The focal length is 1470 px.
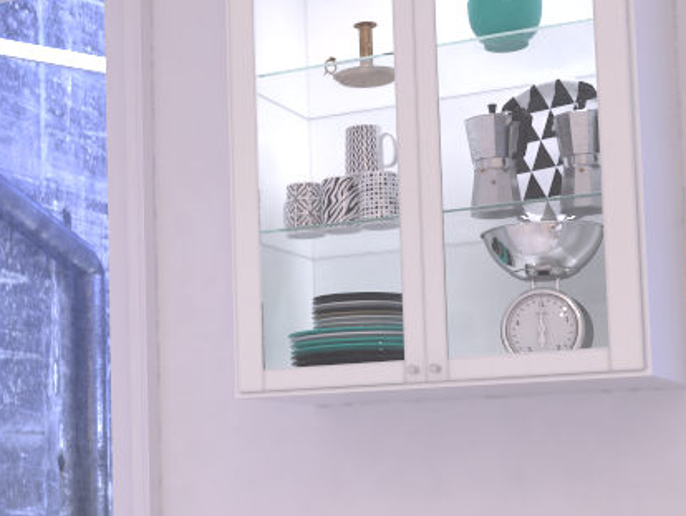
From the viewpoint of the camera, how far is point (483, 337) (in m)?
2.76

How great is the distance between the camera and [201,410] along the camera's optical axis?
3420 mm

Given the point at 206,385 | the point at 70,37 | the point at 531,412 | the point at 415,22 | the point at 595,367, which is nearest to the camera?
the point at 595,367

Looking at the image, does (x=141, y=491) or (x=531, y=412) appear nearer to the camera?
(x=531, y=412)

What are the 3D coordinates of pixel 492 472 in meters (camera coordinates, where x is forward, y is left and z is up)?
(3.13, -0.32, -0.45)

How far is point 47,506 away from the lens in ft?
14.3

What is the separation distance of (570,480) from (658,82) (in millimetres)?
815

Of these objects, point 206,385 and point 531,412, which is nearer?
point 531,412

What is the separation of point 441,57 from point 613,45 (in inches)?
12.7

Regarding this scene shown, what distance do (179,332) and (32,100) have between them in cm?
138

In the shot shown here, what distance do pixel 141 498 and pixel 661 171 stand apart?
4.64 feet

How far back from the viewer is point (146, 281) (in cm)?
347

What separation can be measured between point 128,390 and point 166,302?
25 centimetres

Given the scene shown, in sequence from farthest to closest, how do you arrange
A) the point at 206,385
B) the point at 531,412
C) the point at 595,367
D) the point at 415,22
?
the point at 206,385 → the point at 531,412 → the point at 415,22 → the point at 595,367

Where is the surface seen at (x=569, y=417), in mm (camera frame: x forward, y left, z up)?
(3081, -464, -330)

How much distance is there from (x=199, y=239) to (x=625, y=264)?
1.16m

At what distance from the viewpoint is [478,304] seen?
2772 millimetres

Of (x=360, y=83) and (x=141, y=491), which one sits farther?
(x=141, y=491)

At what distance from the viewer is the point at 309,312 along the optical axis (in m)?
2.91

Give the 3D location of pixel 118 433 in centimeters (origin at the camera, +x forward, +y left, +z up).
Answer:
(356, 55, -43)

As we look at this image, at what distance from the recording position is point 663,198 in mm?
2862

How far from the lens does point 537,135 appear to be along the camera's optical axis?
277cm

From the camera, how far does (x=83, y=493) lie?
446 cm
